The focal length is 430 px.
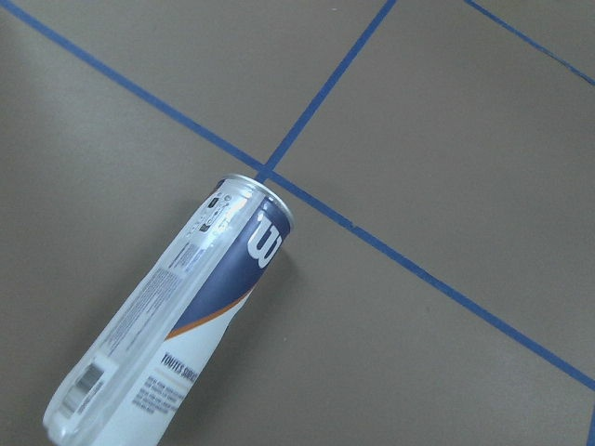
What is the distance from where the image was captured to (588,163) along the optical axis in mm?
535

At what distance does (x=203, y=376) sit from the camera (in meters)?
0.352

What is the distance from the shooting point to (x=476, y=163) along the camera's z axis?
0.495m

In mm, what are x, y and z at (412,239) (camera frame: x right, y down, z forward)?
(117, 15, 440)

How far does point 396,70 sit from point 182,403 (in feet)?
1.401

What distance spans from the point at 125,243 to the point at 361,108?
28.7cm

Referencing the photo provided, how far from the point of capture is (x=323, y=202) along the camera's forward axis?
432mm

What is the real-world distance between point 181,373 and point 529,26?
0.641 m

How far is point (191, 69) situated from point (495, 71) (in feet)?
1.256

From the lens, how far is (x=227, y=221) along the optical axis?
0.325 m

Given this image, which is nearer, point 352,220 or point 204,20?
point 352,220

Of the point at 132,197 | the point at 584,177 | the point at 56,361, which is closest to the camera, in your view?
the point at 56,361

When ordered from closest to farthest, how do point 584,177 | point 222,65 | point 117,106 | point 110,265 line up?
point 110,265
point 117,106
point 222,65
point 584,177

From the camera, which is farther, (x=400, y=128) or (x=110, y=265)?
(x=400, y=128)

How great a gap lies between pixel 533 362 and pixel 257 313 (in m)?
0.275

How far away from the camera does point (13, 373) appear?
0.322 meters

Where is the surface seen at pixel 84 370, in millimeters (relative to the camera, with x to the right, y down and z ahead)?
(-138, 94, 278)

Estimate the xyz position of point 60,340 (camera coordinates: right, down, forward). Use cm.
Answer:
(-18.5, 9.1, 33.7)

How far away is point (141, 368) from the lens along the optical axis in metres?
0.277

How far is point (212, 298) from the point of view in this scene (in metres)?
0.306

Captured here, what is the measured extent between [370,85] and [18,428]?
463 mm

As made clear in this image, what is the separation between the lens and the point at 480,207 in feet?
1.553
